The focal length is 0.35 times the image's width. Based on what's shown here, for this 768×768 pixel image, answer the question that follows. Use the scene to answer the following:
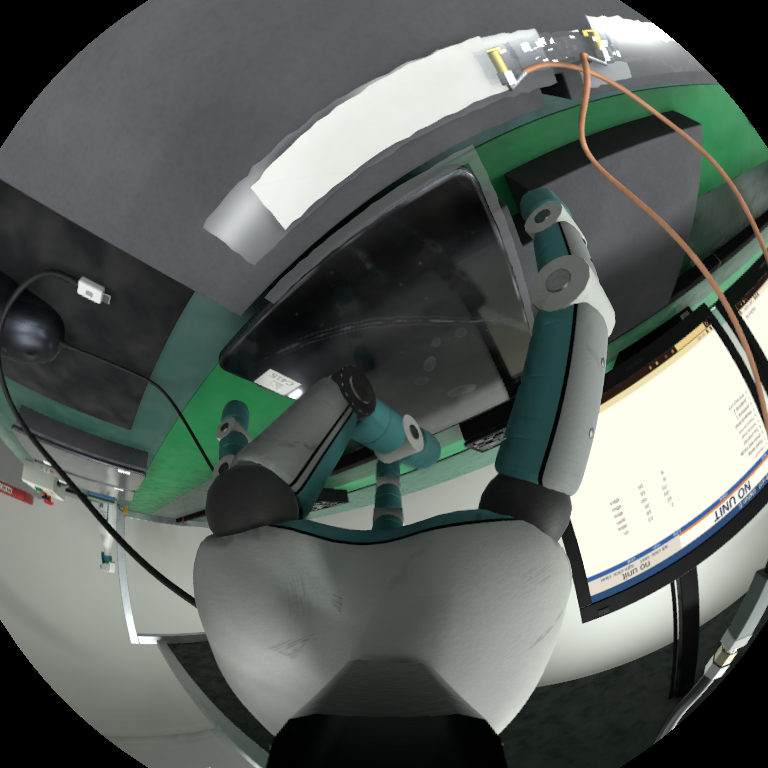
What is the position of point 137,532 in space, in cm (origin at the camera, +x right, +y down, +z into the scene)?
(-178.5, 107.5, 116.8)

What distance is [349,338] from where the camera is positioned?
5.74 inches

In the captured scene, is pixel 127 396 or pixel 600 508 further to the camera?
pixel 600 508

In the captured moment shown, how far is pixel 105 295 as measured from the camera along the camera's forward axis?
0.10 meters

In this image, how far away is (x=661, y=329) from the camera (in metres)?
0.28

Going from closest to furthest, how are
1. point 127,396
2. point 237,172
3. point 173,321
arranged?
1. point 237,172
2. point 173,321
3. point 127,396

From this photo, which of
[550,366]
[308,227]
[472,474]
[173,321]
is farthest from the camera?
[472,474]

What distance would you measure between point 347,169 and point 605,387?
33.1 centimetres

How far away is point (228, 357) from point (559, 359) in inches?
5.95

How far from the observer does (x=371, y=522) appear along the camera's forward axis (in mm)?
2131

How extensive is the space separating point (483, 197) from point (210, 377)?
0.23 meters

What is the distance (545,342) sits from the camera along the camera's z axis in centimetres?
4.8

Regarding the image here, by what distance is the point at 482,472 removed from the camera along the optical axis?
5.756 feet

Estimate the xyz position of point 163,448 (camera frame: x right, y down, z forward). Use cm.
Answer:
(-31.2, 9.1, 28.8)

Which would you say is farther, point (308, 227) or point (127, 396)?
point (127, 396)

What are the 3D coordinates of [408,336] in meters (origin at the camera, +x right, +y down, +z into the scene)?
(0.014, -0.027, 0.154)

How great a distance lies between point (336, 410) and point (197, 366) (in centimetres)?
17.7

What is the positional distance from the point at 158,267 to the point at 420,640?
5.80 inches

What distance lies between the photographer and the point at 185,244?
8.1 centimetres

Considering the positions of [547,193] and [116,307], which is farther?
[116,307]

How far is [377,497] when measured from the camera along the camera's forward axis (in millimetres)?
166

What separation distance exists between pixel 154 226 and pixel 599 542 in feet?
1.39

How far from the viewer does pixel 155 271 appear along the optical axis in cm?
10.4
